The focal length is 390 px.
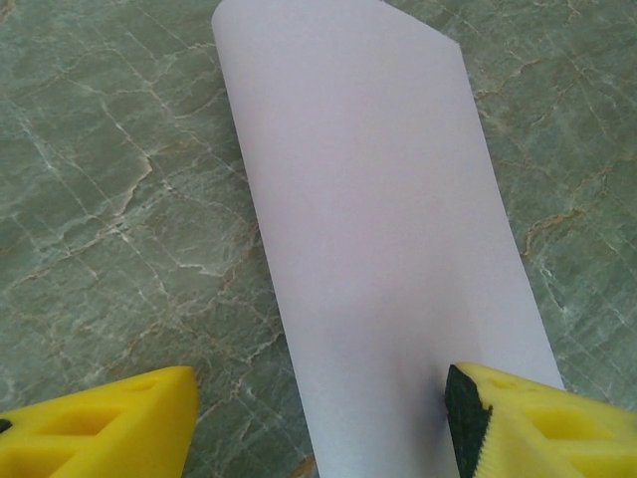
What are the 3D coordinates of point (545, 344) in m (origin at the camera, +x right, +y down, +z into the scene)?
(0.077, 0.034, 0.128)

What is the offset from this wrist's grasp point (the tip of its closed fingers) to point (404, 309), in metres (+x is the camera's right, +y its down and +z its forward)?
(0.021, -0.017, 0.004)

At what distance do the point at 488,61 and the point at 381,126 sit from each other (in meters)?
0.078

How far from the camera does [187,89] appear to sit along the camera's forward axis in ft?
0.402

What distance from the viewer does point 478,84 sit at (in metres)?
0.148

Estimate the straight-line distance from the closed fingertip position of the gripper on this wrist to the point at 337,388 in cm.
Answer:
0.8

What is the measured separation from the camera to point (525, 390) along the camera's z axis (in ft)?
0.241

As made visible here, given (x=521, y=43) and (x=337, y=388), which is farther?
(x=521, y=43)

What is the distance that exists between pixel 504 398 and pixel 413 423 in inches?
1.12

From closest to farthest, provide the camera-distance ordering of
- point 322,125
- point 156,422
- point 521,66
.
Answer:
point 156,422, point 322,125, point 521,66

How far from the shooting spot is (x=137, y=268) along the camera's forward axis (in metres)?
0.108

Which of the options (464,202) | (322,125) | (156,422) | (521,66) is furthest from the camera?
(521,66)

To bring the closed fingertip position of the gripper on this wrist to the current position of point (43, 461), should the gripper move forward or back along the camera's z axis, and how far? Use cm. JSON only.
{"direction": "back", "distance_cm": 3.3}

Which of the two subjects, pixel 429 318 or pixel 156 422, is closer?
pixel 156 422

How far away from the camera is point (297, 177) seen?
91mm

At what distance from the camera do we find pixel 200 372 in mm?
105

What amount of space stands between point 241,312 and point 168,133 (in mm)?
58

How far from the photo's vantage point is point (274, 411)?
0.352 feet

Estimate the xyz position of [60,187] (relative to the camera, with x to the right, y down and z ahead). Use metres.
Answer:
(-0.071, -0.015, 0.108)

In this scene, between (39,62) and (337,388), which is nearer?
(337,388)

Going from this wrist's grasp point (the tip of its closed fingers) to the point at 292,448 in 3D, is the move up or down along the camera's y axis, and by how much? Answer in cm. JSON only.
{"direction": "down", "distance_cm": 2.2}

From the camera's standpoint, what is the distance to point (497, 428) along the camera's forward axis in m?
0.066

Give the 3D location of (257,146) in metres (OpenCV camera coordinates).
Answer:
(-0.014, -0.022, 0.094)

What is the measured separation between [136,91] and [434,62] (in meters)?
0.095

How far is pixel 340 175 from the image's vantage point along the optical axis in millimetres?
96

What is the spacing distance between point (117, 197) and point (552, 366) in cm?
14.5

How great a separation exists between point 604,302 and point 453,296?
7.3cm
